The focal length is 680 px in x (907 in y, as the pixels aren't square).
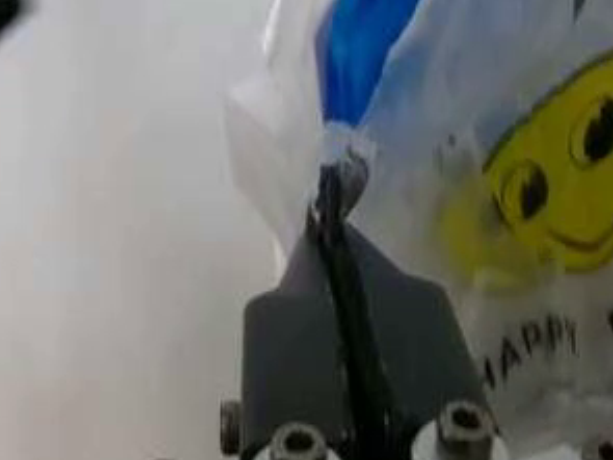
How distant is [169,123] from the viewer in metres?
0.539

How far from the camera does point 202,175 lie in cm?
53.1

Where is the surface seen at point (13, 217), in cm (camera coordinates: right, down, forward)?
(-30.1, -1.0, 67.3)

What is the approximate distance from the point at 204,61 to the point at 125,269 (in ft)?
0.568

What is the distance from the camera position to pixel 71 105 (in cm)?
59.4

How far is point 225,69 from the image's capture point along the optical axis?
1.641ft

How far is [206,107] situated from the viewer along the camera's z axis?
20.32 inches

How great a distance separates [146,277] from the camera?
23.09 inches

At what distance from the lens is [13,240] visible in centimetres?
68.1

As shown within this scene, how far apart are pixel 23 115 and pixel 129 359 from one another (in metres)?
0.201

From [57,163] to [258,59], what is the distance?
247mm

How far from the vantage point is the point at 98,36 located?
56.1cm

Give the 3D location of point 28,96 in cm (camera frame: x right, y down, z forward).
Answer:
(-26.3, -9.4, 62.3)

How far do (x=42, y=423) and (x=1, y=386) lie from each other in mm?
71

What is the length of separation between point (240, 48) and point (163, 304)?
0.189 m

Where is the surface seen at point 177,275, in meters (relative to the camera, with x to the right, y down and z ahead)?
(-0.110, 0.029, 0.565)

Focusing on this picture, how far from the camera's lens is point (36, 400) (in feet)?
2.347
